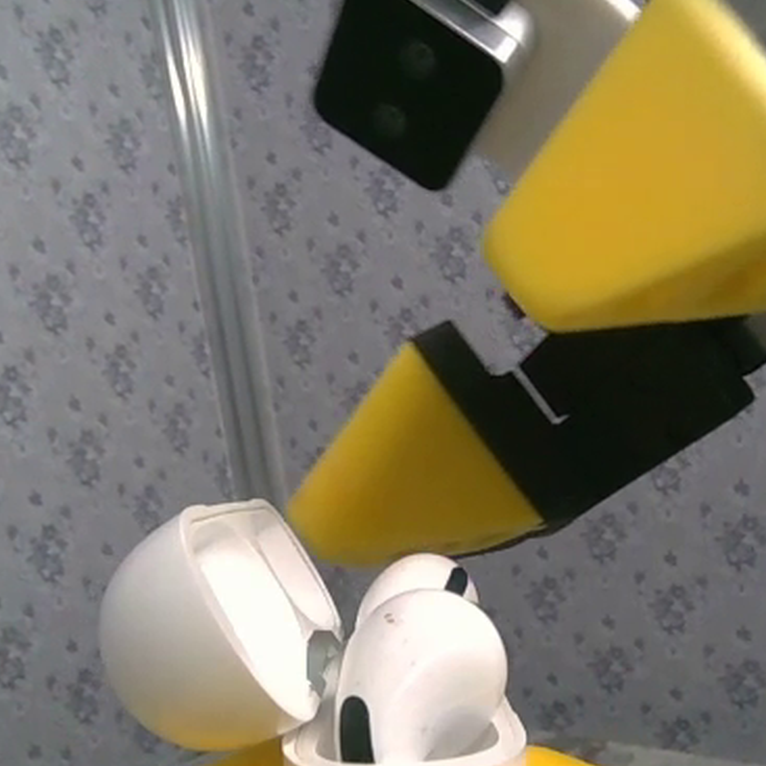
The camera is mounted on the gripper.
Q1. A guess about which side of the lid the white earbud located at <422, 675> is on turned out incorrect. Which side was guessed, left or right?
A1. left

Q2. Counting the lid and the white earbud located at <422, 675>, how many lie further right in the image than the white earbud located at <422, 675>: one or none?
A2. none

